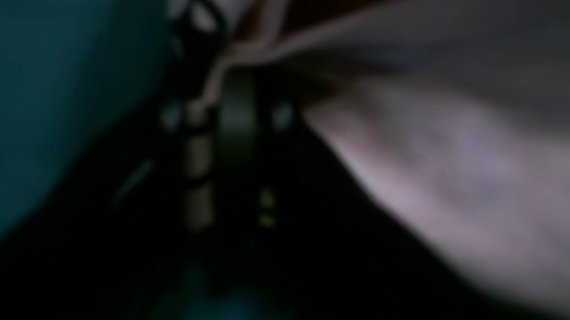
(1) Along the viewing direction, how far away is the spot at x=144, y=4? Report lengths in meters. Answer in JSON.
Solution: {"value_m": 0.103}
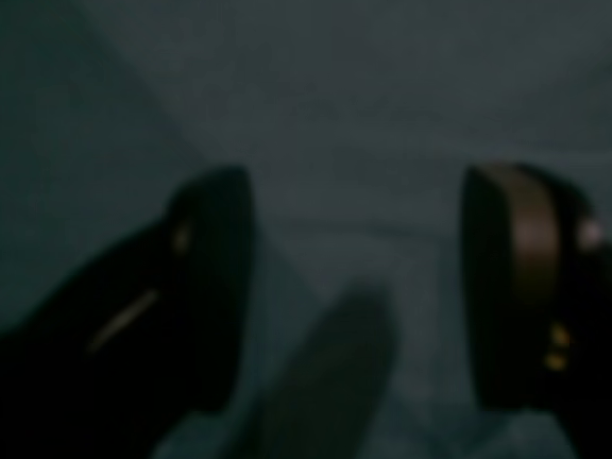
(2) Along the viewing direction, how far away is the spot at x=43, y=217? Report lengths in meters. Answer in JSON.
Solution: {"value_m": 0.137}
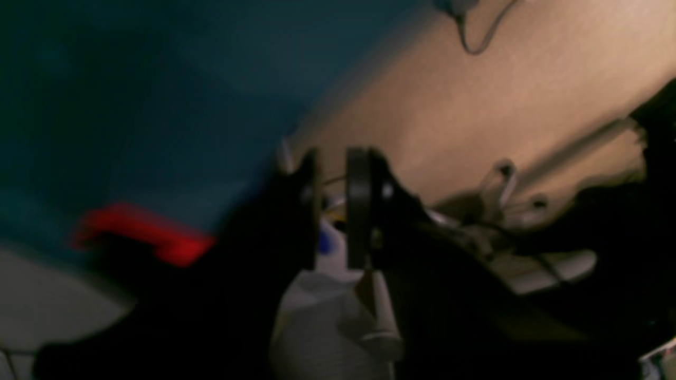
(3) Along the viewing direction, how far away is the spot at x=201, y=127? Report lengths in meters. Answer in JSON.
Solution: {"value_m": 0.116}
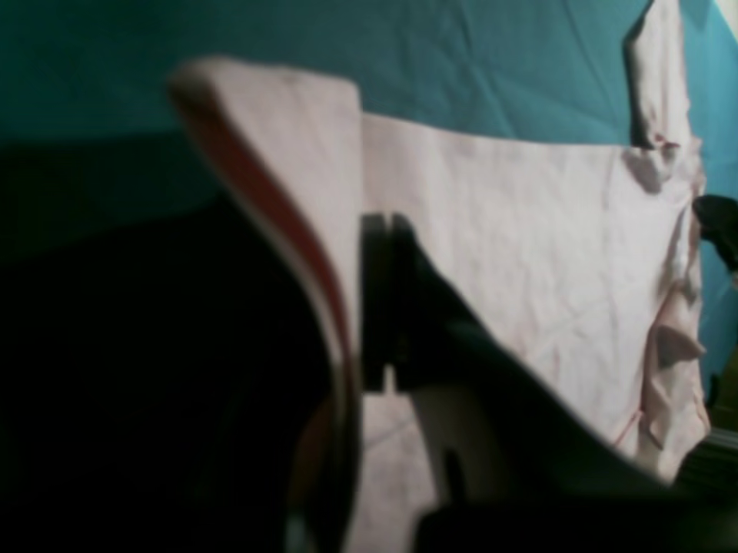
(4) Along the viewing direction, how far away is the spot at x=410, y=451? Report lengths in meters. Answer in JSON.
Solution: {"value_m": 0.178}
